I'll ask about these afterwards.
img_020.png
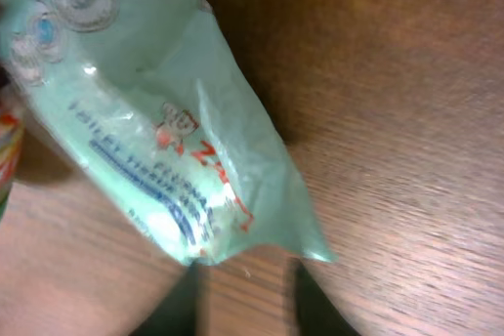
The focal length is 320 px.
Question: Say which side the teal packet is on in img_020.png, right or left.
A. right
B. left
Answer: B

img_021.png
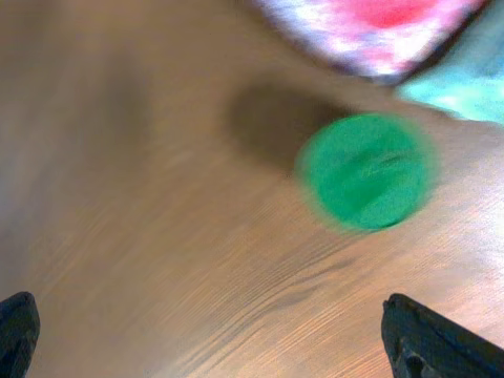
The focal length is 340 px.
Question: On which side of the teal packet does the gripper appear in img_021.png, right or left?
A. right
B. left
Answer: B

